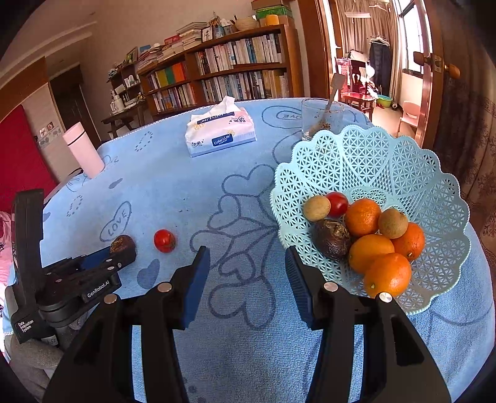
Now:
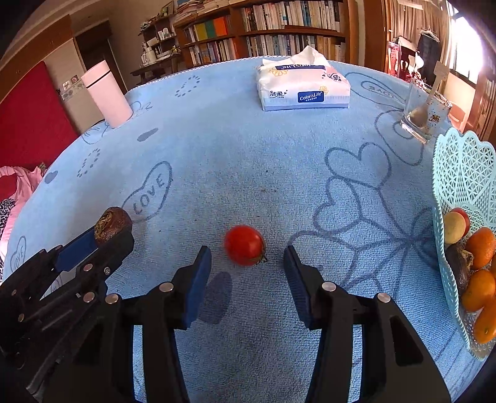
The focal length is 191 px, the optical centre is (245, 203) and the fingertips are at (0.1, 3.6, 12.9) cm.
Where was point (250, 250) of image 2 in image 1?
[163, 242]
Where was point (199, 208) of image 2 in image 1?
[144, 227]
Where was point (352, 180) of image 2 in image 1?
[238, 194]
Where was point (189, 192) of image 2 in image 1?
[140, 217]
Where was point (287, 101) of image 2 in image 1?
[205, 147]
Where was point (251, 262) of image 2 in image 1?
[167, 249]
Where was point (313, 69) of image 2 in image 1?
[224, 117]
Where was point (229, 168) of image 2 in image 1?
[162, 200]
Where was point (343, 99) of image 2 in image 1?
[249, 135]
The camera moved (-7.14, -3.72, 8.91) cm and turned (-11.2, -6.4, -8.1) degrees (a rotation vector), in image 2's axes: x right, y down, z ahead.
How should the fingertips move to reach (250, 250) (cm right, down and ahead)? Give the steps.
Same point in image 1: (163, 242)
Lens distortion: too large to triangulate
Estimated depth ≈ 11.3 cm
Right of the camera = (x − centre x) × depth / focal length = (250 − 245) × 11.3 / 191 = 0.3 cm
Down from the camera = (y − centre y) × depth / focal length = (250 − 203) × 11.3 / 191 = 2.8 cm
Offset = (right, down, depth) − fingertips = (0.3, 2.8, 11.3) − (0.1, 3.6, 12.9) = (0.2, -0.8, -1.6) cm
Between the fingers? maybe
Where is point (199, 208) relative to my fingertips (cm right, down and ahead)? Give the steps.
Same point in image 1: (144, 227)
Lens distortion: large, but it mostly cancels out here
With the camera's turn undone = (144, 227) rotated by (11.2, 6.4, 8.1) degrees = (170, 177)
Disparity in y = 177 − 208 = -31 px
Pixels from centre = 177 − 203 = -26 px
Depth = (focal length × move down − pixels from centre × move ahead) / disparity = (191 × (-3.72) − (-26) × 8.91) / (-31) = (-710.52 − (-231.66)) / (-31) = -478.86 / (-31) = 15.4 cm
Right of the camera = (x − centre x) × depth / focal length = (199 − 245) × 15.4 / 191 = -3.7 cm
Down from the camera = (y − centre y) × depth / focal length = (208 − 203) × 15.4 / 191 = 0.4 cm
Offset = (right, down, depth) − fingertips = (-3.7, 0.4, 15.4) − (0.1, 3.6, 12.9) = (-3.8, -3.2, 2.5) cm
Between the fingers? no
